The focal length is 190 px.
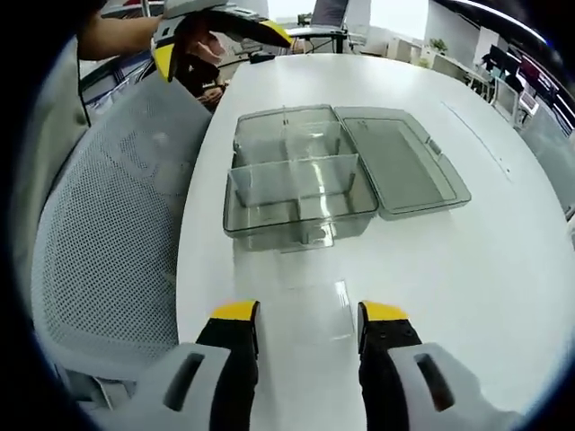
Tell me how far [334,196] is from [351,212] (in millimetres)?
25

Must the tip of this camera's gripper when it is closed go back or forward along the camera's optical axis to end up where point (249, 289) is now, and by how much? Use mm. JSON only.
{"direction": "forward", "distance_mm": 24}

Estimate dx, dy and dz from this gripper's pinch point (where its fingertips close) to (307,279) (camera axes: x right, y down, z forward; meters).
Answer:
(-0.006, -0.004, 0.027)

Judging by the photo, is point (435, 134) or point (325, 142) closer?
point (325, 142)

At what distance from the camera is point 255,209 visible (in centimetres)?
19.1

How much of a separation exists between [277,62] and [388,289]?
72.6cm

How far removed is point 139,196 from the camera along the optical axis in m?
0.181

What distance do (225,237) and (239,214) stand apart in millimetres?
29

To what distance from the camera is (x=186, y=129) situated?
263mm

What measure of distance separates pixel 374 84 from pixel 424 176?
0.330 metres

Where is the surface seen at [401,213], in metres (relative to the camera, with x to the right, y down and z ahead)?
(0.079, -0.004, 0.136)

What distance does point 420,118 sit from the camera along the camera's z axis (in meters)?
0.280

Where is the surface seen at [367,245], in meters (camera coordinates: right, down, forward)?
(0.060, 0.025, 0.167)

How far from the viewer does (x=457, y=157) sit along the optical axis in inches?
8.92

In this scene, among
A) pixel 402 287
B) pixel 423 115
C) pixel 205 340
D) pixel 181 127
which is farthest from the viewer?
pixel 423 115

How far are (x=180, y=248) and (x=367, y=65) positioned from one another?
0.720 metres

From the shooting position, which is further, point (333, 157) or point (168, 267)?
point (168, 267)

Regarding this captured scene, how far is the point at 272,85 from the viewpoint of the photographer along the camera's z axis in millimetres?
360

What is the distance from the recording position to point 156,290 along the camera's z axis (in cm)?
14.7

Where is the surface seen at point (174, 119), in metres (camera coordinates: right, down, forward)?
(-0.219, -0.171, 0.241)

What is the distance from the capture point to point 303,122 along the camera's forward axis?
0.224 metres

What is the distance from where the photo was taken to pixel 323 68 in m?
0.427

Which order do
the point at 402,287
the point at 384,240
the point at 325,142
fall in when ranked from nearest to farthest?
the point at 402,287
the point at 384,240
the point at 325,142

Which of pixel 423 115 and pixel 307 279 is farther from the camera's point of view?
pixel 423 115

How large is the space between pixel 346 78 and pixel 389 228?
41.9 cm

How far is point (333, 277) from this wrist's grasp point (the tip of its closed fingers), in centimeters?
3.2

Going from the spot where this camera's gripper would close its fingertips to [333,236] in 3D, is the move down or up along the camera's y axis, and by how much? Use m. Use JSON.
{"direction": "up", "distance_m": 0.039}
